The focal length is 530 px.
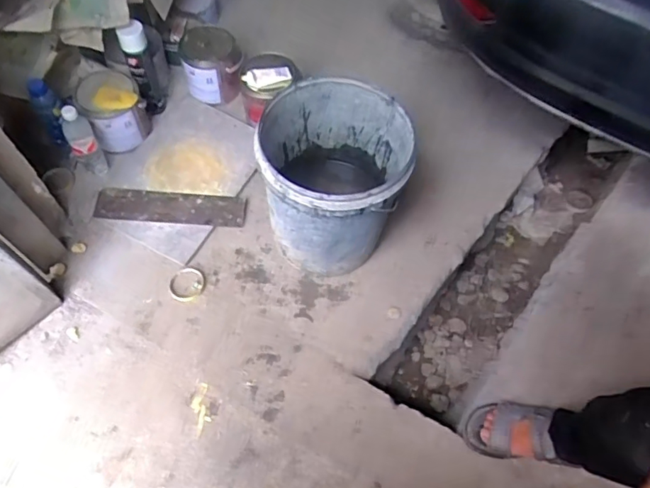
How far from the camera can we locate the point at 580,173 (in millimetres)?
1710

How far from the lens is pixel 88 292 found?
4.049 ft

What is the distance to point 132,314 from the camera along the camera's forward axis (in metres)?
1.215

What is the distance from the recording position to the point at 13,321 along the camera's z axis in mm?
1143

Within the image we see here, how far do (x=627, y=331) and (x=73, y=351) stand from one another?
1292 mm

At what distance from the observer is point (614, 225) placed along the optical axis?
136.5cm

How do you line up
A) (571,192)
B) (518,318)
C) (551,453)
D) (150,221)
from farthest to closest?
(571,192), (518,318), (150,221), (551,453)

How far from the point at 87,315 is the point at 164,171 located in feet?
1.328

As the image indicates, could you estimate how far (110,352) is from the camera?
1171 millimetres

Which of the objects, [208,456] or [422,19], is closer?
[208,456]

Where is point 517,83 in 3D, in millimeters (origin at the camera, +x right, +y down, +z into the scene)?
(394, -330, 1082)

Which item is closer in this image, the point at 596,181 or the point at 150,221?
the point at 150,221

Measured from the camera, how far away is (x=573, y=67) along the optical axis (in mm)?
1035

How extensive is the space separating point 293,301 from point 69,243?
0.568 m

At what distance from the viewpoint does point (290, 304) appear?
1.239 meters

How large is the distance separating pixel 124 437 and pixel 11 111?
833 mm

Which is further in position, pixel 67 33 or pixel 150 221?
pixel 150 221

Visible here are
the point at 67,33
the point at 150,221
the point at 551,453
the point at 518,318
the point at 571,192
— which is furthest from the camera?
the point at 571,192

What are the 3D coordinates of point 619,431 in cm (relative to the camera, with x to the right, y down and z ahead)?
(39.0, 24.8, 70.9)

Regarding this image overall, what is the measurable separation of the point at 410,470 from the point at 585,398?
451 millimetres

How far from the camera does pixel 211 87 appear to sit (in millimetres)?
1446

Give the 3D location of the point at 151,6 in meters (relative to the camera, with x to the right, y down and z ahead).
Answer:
(-0.452, -0.619, 1.350)

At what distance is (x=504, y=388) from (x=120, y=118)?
1.110 m
